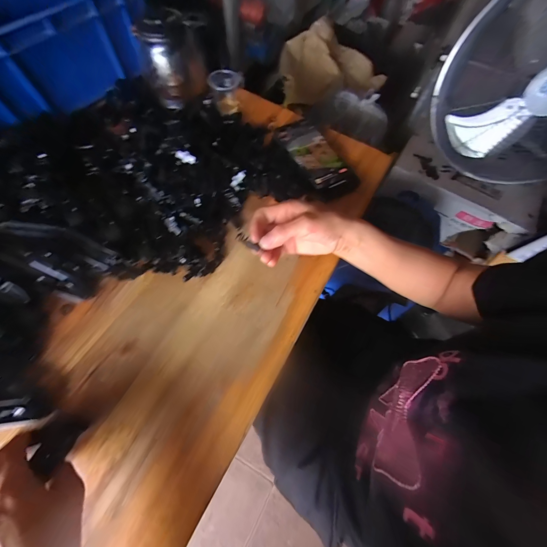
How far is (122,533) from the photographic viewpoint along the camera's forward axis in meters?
0.229

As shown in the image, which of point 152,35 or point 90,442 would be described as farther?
point 152,35

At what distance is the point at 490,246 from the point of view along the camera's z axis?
2.602 ft

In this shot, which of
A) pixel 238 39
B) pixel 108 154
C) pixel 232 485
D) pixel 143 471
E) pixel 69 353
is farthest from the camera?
pixel 238 39

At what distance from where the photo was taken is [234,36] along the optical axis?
949 millimetres

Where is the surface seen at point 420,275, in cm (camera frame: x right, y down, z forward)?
(19.7, 0.3, 33.0)

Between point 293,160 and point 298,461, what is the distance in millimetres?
450

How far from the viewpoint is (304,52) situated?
850 mm

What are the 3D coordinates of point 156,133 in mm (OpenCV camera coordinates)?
(-181, -216, 379)

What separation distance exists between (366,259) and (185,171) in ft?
0.916

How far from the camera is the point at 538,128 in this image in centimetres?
58.7

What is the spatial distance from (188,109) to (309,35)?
2.355 ft

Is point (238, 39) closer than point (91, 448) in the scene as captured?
No

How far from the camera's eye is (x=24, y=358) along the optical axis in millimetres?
274

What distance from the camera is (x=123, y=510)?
0.239 m

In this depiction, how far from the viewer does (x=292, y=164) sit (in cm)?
40.3

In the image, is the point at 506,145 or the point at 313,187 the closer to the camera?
the point at 313,187

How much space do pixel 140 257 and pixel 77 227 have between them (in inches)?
3.35

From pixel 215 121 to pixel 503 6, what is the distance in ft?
2.081

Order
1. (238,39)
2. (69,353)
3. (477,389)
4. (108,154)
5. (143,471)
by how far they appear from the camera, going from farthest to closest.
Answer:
(238,39) → (108,154) → (69,353) → (143,471) → (477,389)

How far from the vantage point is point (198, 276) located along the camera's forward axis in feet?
1.099

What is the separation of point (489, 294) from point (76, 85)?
30.81 inches

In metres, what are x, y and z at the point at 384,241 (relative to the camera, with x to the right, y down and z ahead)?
(0.141, -0.042, 0.314)
